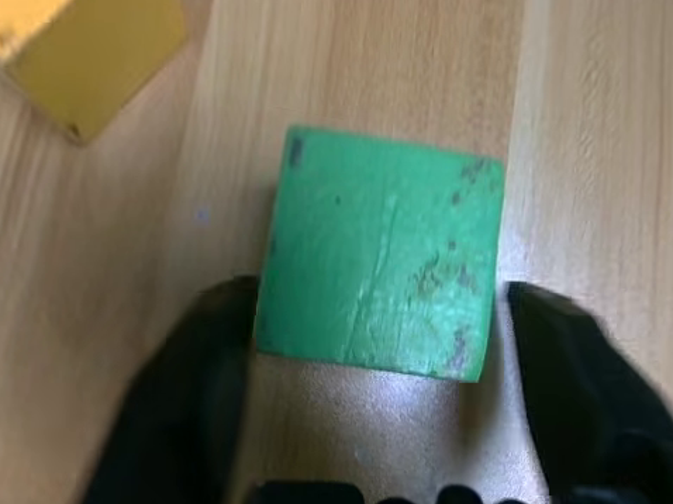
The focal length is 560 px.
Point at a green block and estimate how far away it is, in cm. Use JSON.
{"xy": [379, 278], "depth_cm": 9.1}
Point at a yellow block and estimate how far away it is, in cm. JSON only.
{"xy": [79, 13], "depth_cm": 10.2}
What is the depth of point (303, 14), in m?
0.14
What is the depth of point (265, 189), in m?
0.13
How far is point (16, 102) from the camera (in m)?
0.13
